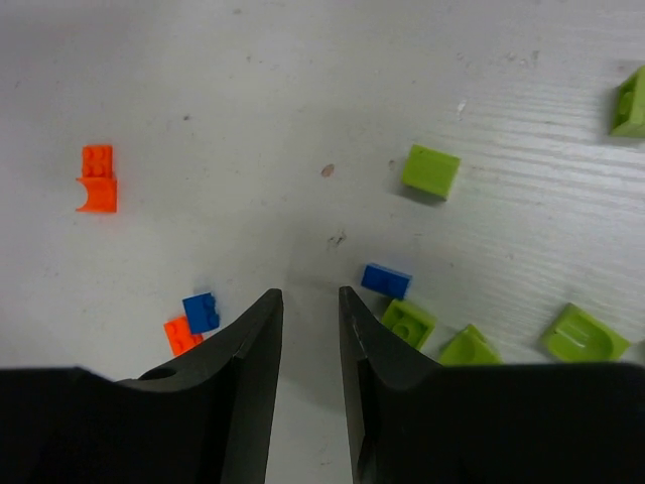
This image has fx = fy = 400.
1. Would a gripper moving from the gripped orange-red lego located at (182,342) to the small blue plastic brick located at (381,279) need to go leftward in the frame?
no
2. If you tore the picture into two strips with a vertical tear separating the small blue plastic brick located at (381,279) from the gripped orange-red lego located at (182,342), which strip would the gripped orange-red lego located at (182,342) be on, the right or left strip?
left
